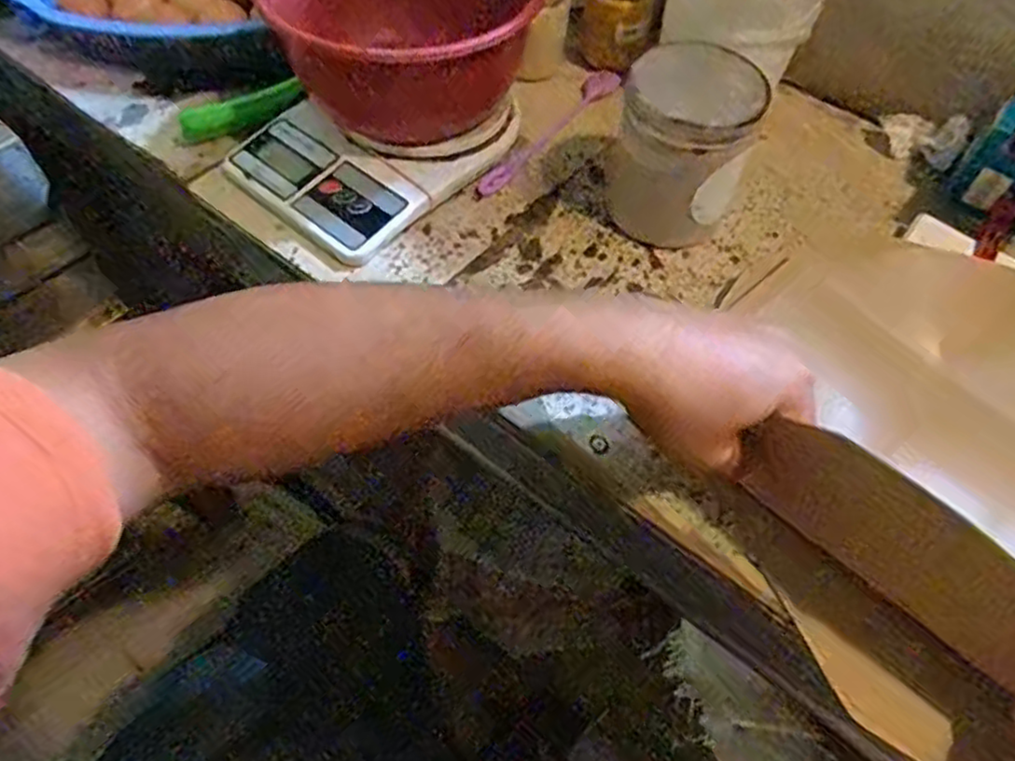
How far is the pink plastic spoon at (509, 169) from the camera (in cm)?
56.7
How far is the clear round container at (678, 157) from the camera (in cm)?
47.6
